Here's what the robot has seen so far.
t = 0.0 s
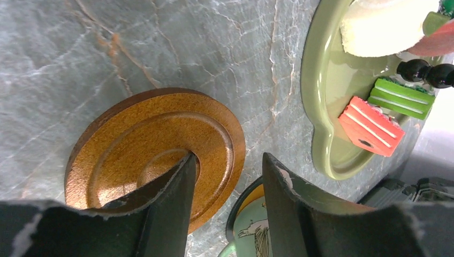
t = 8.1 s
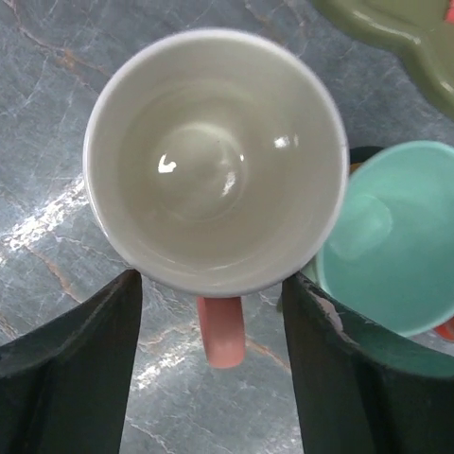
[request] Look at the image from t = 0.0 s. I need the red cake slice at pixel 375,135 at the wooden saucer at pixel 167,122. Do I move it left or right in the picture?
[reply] Left.
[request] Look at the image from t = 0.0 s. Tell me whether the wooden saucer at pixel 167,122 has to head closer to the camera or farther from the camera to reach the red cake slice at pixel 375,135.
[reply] Farther.
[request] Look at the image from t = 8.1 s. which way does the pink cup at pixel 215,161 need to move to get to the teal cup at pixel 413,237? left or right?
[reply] Right.
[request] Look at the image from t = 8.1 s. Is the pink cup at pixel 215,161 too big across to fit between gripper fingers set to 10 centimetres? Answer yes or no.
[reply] No.
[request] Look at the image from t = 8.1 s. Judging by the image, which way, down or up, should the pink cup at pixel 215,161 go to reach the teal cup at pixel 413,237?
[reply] Down.
